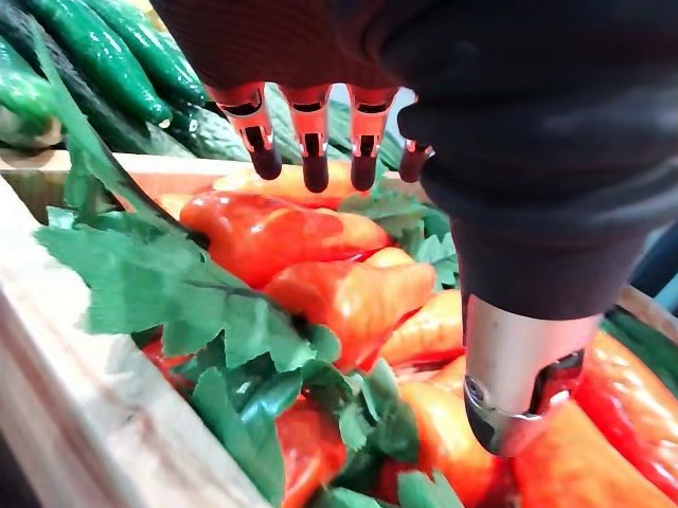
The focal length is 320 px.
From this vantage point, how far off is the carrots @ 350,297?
approx. 111 mm
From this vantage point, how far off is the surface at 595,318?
approx. 67 mm
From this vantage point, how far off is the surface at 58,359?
approx. 77 mm
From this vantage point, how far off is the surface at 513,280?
approx. 64 mm
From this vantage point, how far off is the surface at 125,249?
approx. 99 mm
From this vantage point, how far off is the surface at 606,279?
approx. 61 mm
